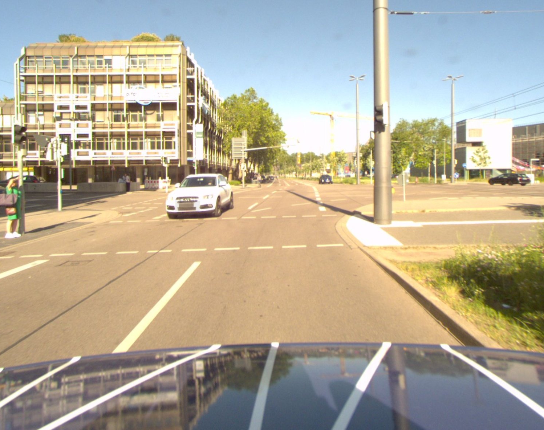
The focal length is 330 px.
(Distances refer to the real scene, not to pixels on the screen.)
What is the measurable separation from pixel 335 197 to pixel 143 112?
35.1 meters

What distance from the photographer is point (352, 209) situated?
14.2 meters

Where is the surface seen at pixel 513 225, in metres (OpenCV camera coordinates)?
(6.52, 0.26, 8.94)

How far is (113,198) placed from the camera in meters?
23.8

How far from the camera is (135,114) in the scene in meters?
48.3

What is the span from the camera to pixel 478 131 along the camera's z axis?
228 ft

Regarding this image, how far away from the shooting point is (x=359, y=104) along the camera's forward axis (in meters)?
42.8

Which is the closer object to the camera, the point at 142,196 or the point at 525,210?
the point at 525,210

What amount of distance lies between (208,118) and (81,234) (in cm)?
5259

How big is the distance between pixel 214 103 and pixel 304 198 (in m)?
51.1

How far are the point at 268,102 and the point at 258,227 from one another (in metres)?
50.8

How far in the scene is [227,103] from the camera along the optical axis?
173 ft

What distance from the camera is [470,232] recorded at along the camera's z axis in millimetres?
8239

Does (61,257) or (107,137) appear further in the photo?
(107,137)

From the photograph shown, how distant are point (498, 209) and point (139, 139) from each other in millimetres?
46178

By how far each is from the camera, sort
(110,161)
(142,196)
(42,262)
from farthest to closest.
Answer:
1. (110,161)
2. (142,196)
3. (42,262)

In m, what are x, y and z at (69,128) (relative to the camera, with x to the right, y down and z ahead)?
(-28.73, -12.38, 46.12)

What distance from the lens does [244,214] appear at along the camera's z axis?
1372 centimetres

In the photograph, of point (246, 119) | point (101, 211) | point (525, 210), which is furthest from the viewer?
point (246, 119)

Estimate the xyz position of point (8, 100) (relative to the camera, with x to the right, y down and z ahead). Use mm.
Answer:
(-43833, -19081, 53684)

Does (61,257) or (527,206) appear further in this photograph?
(527,206)

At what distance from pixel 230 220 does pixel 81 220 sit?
649 centimetres

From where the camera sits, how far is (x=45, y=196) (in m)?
26.6
